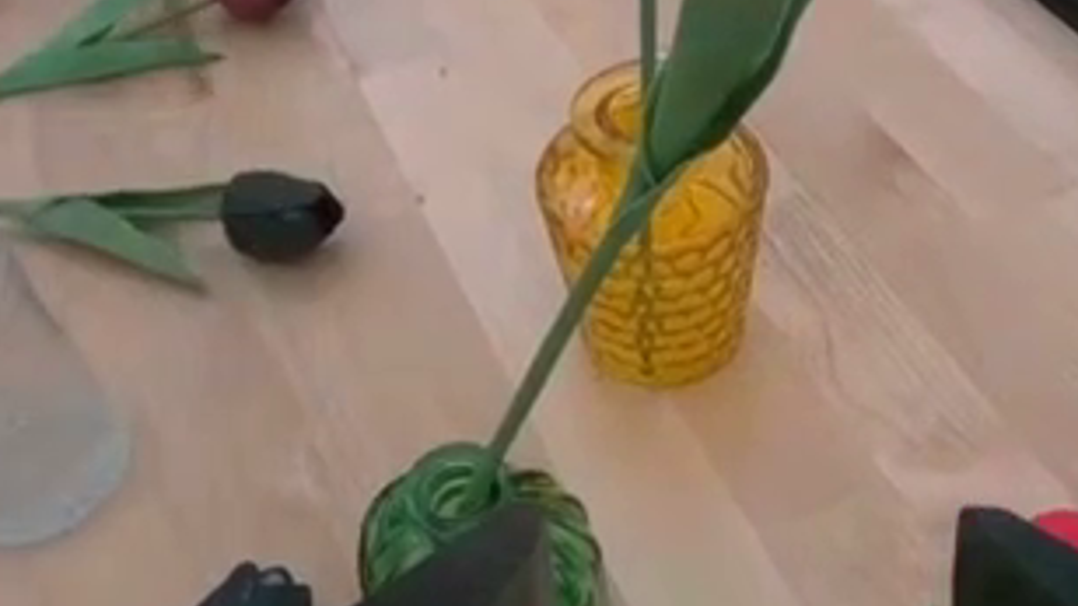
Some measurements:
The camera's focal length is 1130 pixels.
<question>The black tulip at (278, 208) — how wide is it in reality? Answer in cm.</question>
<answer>Approx. 4.5cm.</answer>
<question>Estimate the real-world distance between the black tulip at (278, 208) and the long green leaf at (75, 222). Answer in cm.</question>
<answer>Approx. 10.0cm.</answer>
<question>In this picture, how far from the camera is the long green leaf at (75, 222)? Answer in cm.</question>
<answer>Approx. 45.2cm.</answer>
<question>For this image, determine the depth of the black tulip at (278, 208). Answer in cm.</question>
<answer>Approx. 41.7cm.</answer>
